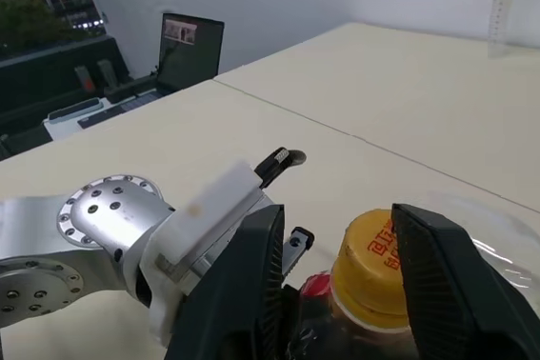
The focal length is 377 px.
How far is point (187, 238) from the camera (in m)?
0.129
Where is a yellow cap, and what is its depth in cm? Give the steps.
Pixel: (377, 262)
Endpoints: (357, 218), (373, 330)
Size in pixels = √((373 − 357)² + (330 − 218)²) = 113 px
Physical size ≈ 3.1 cm
Distance from the camera = focal length × physical size ÷ size in pixels = 377 × 3.1 ÷ 113 = 10.3 cm
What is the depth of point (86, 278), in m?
0.210
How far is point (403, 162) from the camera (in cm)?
39.8
